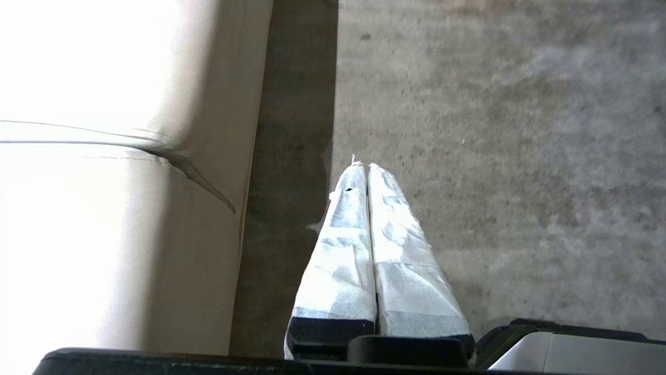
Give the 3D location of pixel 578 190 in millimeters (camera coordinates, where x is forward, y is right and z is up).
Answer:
(691, 506, 7)

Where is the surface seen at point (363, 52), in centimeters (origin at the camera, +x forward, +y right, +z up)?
(78.5, 7.0, 33.0)

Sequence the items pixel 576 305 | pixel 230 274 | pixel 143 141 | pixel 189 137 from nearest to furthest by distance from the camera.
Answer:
pixel 143 141 → pixel 189 137 → pixel 230 274 → pixel 576 305

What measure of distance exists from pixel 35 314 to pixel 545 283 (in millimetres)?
738

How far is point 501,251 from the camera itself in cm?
65.8

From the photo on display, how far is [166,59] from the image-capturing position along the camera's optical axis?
0.944ft

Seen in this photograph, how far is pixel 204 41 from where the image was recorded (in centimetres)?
30.4

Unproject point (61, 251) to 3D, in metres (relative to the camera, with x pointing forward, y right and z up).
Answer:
(0.232, -0.188, -0.039)

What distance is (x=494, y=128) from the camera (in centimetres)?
73.0

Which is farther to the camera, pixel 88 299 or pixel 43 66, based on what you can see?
pixel 43 66

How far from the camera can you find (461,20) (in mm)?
811

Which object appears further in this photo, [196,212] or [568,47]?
[568,47]

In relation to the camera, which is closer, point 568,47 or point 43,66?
point 43,66

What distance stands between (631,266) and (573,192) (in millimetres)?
171

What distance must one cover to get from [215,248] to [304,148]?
0.374 meters

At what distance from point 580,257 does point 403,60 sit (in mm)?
552

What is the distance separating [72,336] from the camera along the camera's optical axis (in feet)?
0.706

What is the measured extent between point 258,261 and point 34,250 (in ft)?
1.418

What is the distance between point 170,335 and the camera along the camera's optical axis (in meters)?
0.271

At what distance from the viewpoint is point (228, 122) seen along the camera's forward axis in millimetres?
385

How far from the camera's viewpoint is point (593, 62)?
0.778m

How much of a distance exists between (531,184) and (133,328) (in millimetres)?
727

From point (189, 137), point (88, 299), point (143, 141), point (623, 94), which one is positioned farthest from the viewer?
point (623, 94)
